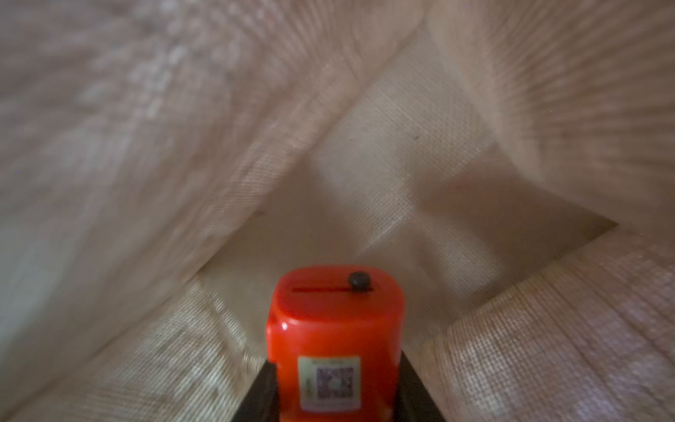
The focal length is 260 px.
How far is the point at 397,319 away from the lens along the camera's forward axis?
7.0 centimetres

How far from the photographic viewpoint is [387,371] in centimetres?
7.1

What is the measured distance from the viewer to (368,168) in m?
0.165

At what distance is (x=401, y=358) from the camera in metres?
0.085

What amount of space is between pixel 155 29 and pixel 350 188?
132mm

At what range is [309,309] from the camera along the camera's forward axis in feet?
0.230

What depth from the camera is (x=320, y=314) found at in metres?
0.068

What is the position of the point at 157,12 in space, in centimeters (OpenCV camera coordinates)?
(-3.0, -3.1, 4.3)

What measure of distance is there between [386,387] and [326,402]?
17 millimetres

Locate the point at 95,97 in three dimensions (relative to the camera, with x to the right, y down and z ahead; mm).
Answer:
(-41, -18, 44)

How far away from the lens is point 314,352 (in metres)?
0.069

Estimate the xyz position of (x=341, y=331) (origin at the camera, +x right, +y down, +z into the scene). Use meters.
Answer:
(0.001, 0.029, 0.067)

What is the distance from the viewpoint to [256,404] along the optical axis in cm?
6.7

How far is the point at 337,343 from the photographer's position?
2.65 inches
